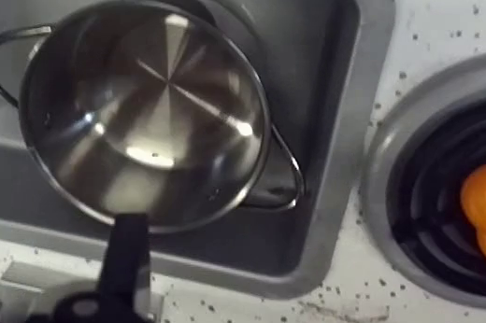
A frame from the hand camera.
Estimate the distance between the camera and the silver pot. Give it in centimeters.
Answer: 39.3cm.
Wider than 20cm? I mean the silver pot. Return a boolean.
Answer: False
